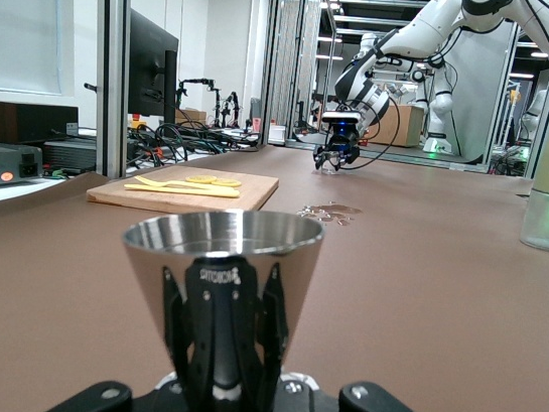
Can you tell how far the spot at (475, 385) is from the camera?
24.4 centimetres from the camera.

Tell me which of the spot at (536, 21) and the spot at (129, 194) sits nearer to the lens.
The spot at (129, 194) sits closer.

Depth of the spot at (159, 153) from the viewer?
110.5 centimetres, roughly.

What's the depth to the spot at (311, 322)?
Maybe 29.7 centimetres.

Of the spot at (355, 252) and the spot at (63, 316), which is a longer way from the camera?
That would be the spot at (355, 252).

